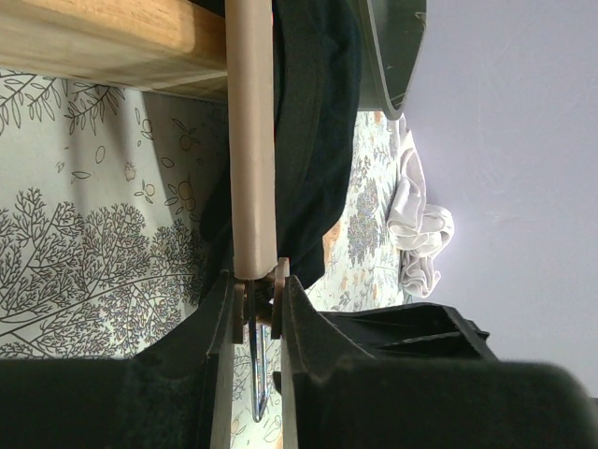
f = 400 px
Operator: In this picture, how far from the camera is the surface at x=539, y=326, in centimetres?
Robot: 76.3
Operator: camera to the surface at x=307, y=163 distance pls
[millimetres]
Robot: 193
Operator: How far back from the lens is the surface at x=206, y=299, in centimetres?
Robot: 11.0
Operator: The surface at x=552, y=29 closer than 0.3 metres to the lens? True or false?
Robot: false
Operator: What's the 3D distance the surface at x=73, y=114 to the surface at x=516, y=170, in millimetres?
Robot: 719
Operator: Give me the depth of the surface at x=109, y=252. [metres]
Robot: 0.156
